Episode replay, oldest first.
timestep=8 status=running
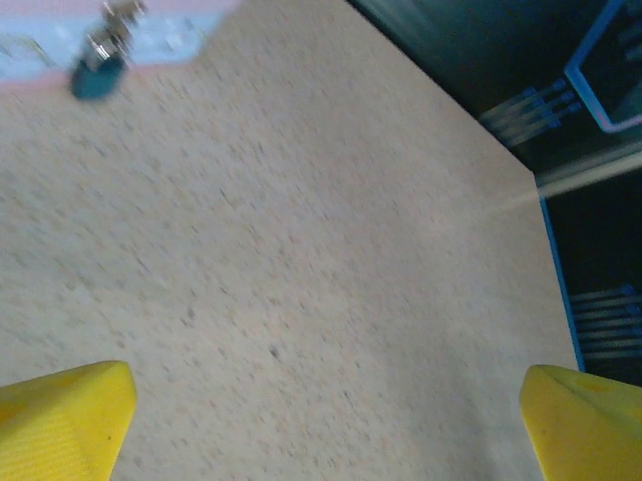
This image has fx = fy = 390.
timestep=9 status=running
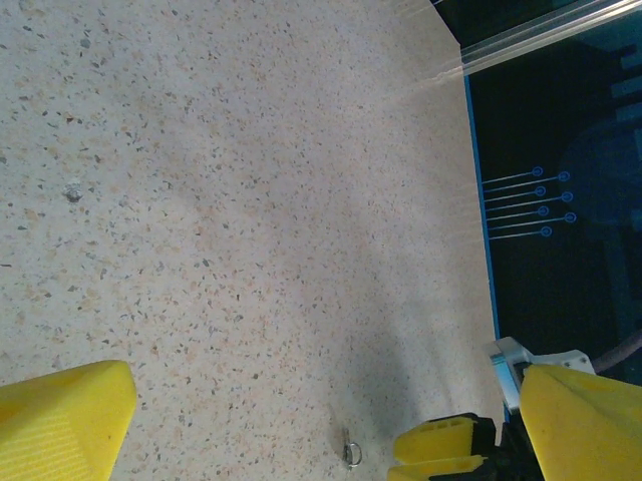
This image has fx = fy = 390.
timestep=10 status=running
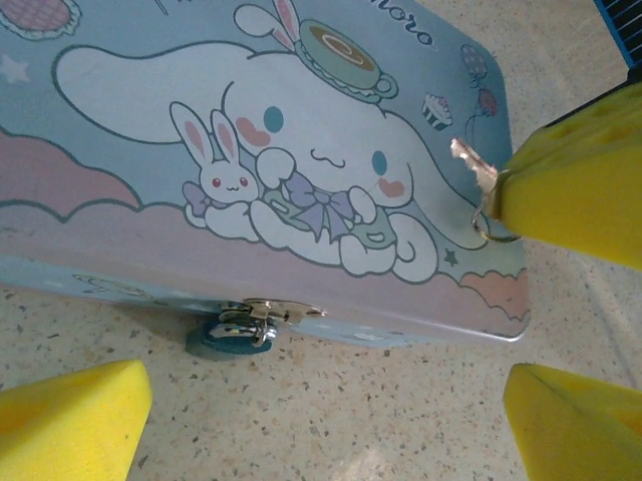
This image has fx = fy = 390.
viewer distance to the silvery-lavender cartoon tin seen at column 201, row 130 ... 9 centimetres
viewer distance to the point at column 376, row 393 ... 18 centimetres
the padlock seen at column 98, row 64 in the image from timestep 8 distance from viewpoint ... 21 centimetres
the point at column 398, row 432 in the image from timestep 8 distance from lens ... 32 centimetres
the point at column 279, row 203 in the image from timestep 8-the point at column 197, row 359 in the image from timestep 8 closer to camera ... The point at column 197, row 359 in the image from timestep 8
